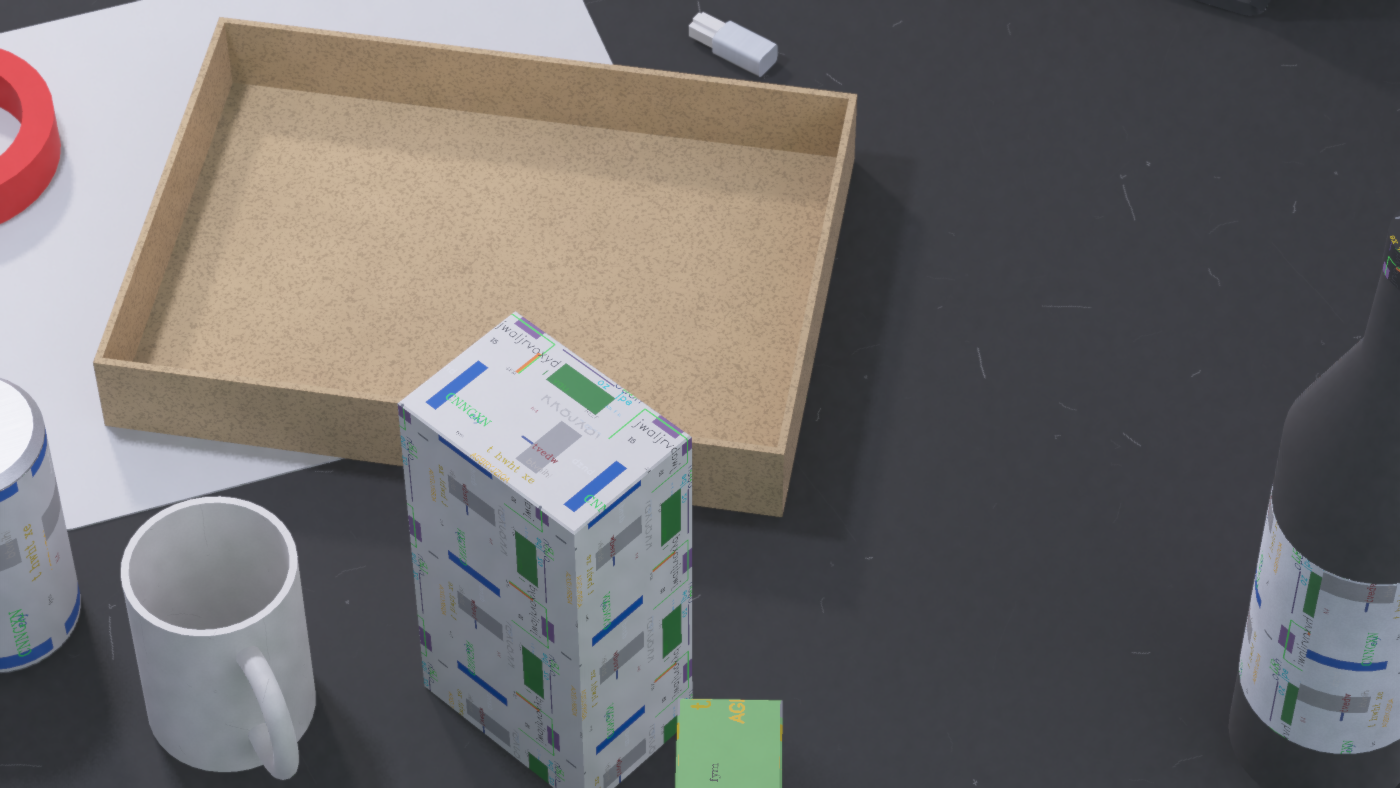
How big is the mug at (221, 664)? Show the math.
Real span: about 11.3 cm
Opposite edges: (200, 498), (236, 770)
Span in pixels = sqrt((236 - 200)^2 + (770 - 498)^2) = 274 px
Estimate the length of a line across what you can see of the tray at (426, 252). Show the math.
Real span: about 30.5 cm
Opposite edges: (147, 215), (824, 306)
Span in pixels = sqrt((824 - 147)^2 + (306 - 215)^2) = 683 px
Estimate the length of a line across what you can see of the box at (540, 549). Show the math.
Real span: about 11.3 cm
Opposite edges: (411, 549), (691, 549)
Span in pixels = 691 - 411 = 280 px
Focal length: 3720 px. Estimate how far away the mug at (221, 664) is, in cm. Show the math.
Depth = focal length * real span / span in pixels = 3720 * 11.3 / 274 = 153.4 cm
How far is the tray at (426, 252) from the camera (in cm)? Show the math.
Depth = focal length * real span / span in pixels = 3720 * 30.5 / 683 = 166.1 cm
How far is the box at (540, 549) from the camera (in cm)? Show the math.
Depth = focal length * real span / span in pixels = 3720 * 11.3 / 280 = 150.1 cm
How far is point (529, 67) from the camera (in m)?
1.720
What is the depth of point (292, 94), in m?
1.757
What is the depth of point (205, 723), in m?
1.487
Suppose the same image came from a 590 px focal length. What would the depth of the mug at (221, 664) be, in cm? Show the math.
Depth = focal length * real span / span in pixels = 590 * 11.3 / 274 = 24.3 cm
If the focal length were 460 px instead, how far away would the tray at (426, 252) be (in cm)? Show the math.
Depth = focal length * real span / span in pixels = 460 * 30.5 / 683 = 20.5 cm
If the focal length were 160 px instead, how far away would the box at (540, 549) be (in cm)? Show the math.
Depth = focal length * real span / span in pixels = 160 * 11.3 / 280 = 6.5 cm
